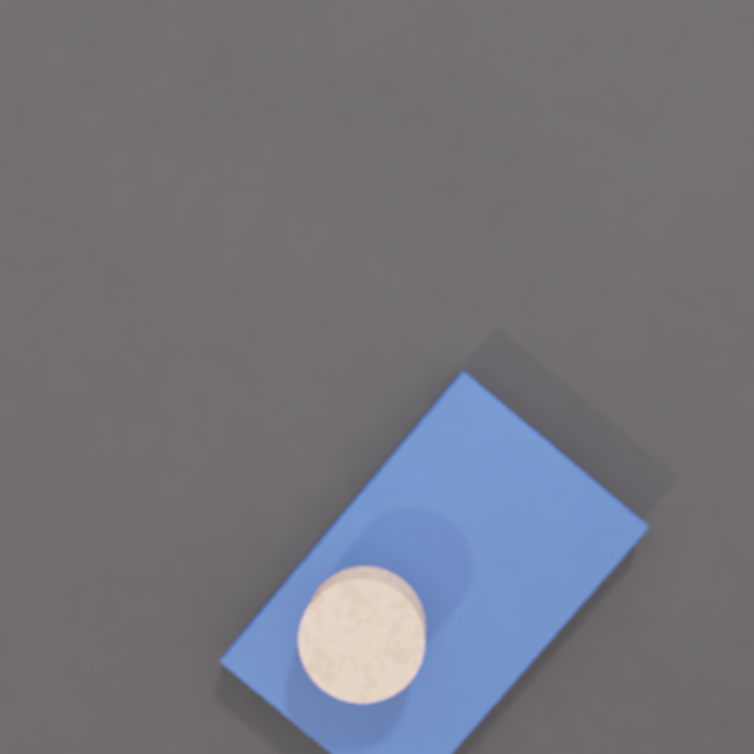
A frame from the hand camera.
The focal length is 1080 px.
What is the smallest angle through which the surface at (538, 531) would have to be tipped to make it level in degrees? 0
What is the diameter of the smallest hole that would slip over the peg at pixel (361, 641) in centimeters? 2.9
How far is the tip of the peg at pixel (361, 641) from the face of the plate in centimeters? 1.3
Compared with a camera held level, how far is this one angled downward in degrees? 86
